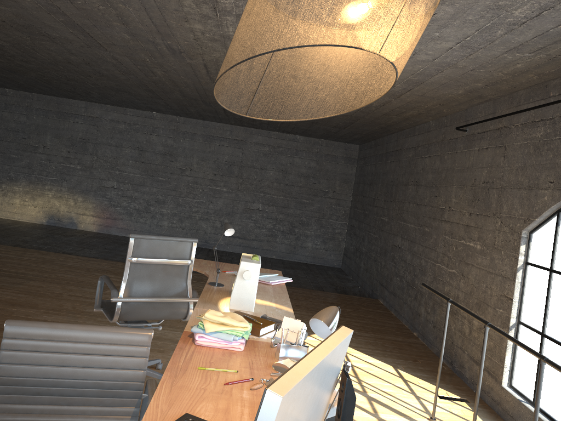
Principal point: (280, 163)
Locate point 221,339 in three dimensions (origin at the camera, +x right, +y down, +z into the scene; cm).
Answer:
(-25, 73, 200)

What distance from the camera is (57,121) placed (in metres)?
9.87

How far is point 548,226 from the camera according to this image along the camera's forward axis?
24.4 m

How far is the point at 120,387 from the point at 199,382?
0.95 feet

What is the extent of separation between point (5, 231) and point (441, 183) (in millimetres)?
7233

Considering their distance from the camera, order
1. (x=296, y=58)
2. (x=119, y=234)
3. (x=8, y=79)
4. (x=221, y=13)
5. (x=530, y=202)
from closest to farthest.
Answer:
(x=296, y=58)
(x=221, y=13)
(x=530, y=202)
(x=8, y=79)
(x=119, y=234)

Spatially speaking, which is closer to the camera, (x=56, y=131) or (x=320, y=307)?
(x=320, y=307)

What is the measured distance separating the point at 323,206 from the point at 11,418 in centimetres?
867

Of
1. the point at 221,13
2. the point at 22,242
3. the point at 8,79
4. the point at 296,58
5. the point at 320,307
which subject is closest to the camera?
the point at 296,58

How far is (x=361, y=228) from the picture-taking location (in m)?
8.80

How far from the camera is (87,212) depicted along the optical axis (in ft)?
32.3

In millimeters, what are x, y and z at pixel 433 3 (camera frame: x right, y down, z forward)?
(299, -314, 947)

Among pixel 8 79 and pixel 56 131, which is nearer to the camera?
pixel 8 79

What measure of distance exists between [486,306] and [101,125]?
8227 millimetres

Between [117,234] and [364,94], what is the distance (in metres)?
9.48

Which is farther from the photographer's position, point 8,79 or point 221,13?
point 8,79

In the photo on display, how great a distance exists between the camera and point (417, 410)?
3.46 m

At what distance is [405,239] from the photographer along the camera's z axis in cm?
630

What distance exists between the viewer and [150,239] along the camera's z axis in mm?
2980

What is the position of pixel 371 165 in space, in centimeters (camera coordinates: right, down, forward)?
(166, 4, 885)

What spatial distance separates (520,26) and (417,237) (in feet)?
11.9

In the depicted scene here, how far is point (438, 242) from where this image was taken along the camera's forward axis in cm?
523

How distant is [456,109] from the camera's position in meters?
5.12
